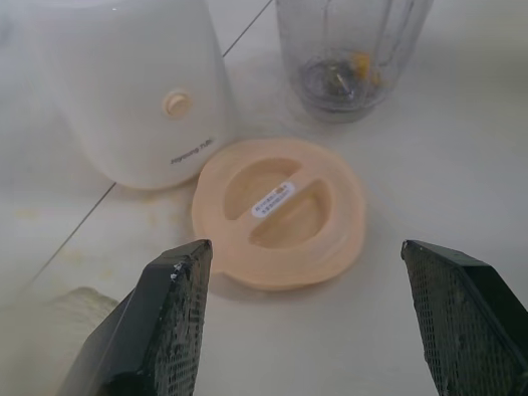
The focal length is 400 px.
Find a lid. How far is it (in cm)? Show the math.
Pixel: (278, 203)
Endpoints: (192, 222), (364, 205)
Size in the image = √((364 − 192)² + (222 − 205)²) = 173 px
Physical size ≈ 11.9 cm
Depth = focal length × physical size / size in the image = 400 × 11.9 / 173 = 27.5 cm
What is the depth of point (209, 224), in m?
0.268
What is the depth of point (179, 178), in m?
0.309
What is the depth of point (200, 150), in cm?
30.2
